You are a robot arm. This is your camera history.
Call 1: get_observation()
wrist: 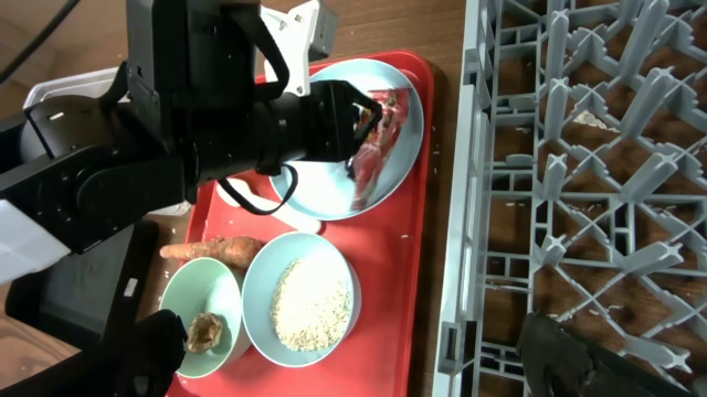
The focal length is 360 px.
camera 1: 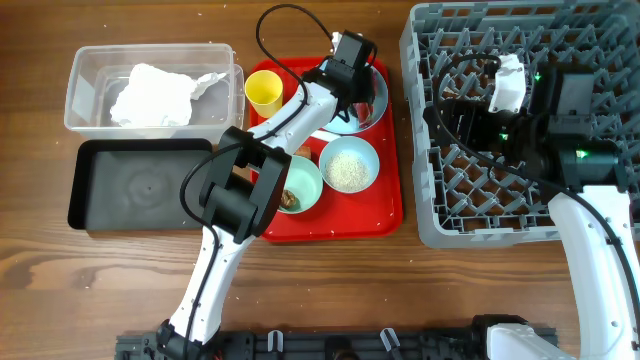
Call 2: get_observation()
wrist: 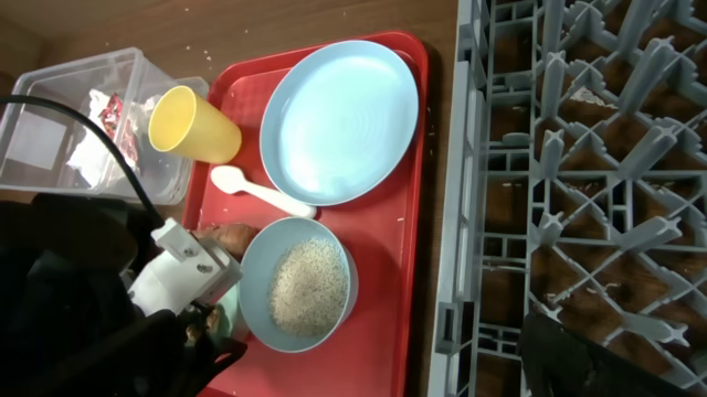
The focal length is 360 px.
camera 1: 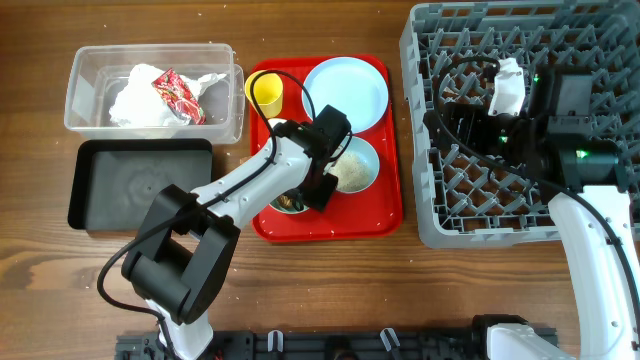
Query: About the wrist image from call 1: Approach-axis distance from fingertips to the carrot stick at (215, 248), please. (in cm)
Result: roughly 26.6 cm
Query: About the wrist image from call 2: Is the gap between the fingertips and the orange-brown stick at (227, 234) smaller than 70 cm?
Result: yes
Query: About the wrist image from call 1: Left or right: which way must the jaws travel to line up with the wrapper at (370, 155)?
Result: right
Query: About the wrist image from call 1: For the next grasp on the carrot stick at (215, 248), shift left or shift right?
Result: left
